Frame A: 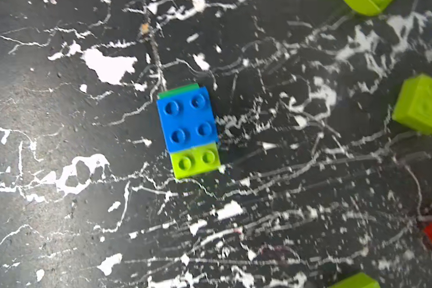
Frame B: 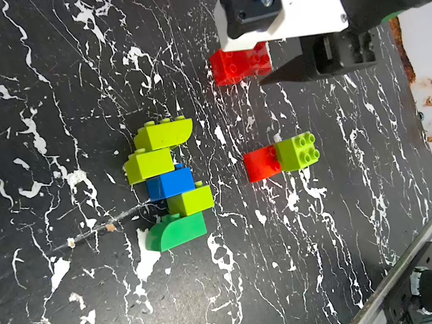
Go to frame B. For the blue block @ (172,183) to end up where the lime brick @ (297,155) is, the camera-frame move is 123 millimeters to the right, 27 millimeters up and 46 millimeters forward.
